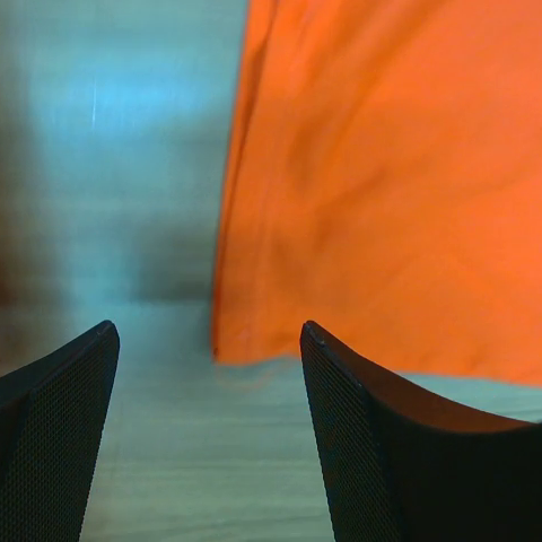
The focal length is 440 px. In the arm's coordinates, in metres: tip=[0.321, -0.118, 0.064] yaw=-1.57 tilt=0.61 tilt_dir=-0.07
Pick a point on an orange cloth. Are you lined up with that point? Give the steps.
Orange cloth: at (404, 203)
Where the gripper would land if lowered vertically: (206, 288)
Offset right in the image ≈ 0.085 m
Offset up in the image ≈ 0.038 m
Image right, in the arm's axes = (cos(yaw), sin(yaw)) = (cos(-1.57), sin(-1.57)) = (0.001, -1.000)
Image up, in the arm's axes = (-sin(yaw), cos(yaw)) = (1.000, 0.001)
Move = offset right × image right + offset up × image up = 0.085 × (0.001, -1.000) + 0.038 × (1.000, 0.001) = (0.038, -0.085) m
New position = tip + move = (0.321, -0.118) + (0.038, -0.085) = (0.359, -0.203) m
Length of the move = √(0.038² + (-0.085)²) = 0.093 m
Lined up (within 0.02 m)? 0.093 ≥ 0.02, so no
